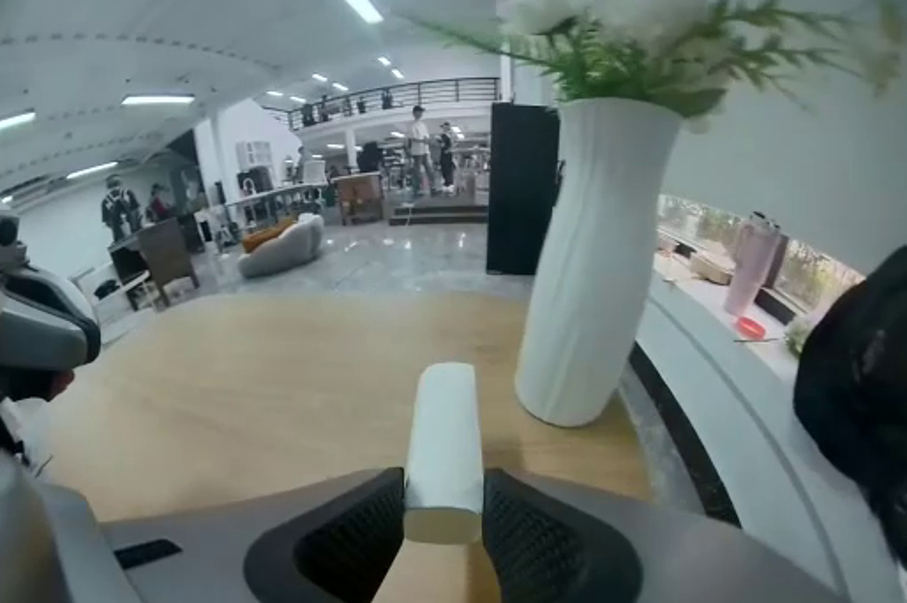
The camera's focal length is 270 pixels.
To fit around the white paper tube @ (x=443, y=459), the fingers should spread 3.4cm.
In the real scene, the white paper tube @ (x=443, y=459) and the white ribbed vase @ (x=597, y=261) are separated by 13.9cm, point to point.
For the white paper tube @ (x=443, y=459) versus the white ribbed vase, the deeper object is the white ribbed vase.
